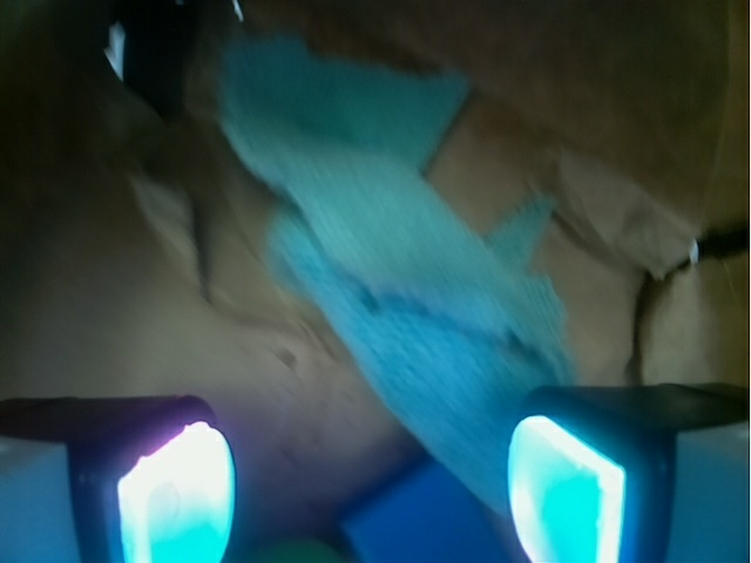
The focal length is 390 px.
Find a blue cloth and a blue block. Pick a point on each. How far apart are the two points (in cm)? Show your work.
Blue cloth: at (399, 293), depth ≈ 7.7 cm
Blue block: at (411, 516), depth ≈ 9.0 cm
Offset in the image plane ≈ 5.4 cm
Depth offset = 9.0 - 7.7 = 1.3 cm
Straight-line distance = √(offset in the image plane² + depth offset²) = √(5.4² + 1.3²) = 5.6 cm
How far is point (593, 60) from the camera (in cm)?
8.5
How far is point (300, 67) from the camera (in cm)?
9.4
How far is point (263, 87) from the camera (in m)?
0.089
